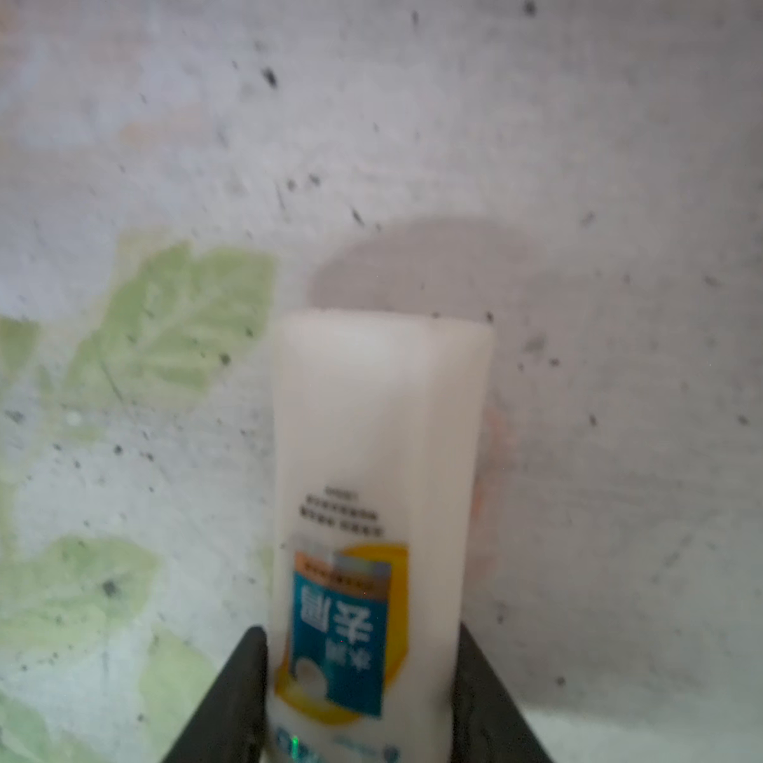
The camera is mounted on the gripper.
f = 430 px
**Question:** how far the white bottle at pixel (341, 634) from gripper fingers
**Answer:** 1.1 inches.

